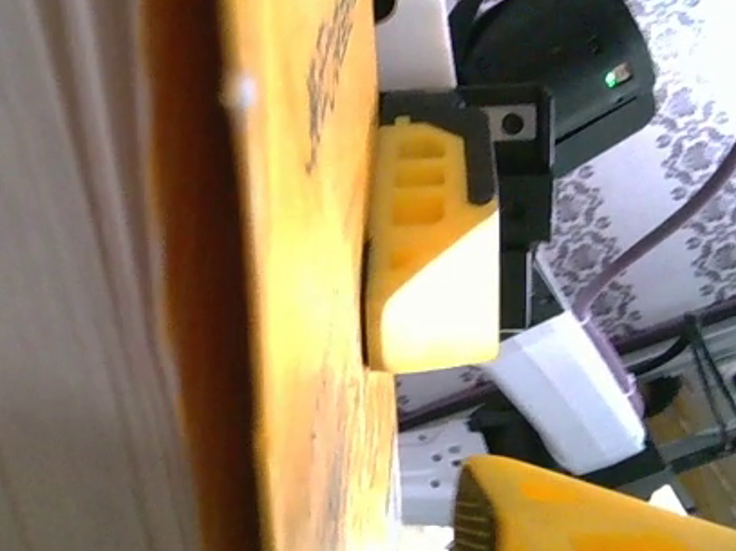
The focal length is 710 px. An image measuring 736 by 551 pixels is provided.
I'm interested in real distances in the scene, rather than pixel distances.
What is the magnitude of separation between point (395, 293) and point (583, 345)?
0.282 m

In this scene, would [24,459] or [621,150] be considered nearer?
[24,459]

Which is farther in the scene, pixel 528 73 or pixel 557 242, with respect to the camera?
pixel 557 242

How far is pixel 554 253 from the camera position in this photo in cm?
77.3

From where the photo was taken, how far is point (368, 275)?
0.463 feet

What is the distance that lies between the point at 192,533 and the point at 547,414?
0.392m

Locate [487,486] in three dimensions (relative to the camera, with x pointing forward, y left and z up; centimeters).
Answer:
(8.7, -1.4, -2.5)

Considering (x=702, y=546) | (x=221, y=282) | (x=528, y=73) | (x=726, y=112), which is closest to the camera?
(x=221, y=282)

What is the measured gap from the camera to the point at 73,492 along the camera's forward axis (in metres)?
0.050

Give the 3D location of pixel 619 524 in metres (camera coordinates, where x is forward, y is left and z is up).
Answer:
(0.076, -0.025, -0.025)

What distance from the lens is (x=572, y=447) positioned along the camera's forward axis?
44.2cm

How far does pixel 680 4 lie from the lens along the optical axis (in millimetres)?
656

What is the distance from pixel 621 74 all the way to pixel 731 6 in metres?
0.505

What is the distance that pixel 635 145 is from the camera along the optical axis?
720 mm

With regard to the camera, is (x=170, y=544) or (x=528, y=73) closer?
(x=170, y=544)

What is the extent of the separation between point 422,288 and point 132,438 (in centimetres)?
9.9

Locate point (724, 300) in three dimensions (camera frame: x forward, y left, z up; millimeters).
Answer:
(806, -384, -26)

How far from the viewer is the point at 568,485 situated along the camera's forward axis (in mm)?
84

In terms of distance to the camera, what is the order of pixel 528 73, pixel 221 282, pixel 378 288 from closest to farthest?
pixel 221 282 < pixel 378 288 < pixel 528 73

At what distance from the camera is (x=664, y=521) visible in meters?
0.076

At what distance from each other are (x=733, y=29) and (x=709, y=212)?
184mm

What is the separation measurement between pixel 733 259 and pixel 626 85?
60.5 centimetres

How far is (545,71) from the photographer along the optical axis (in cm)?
25.5
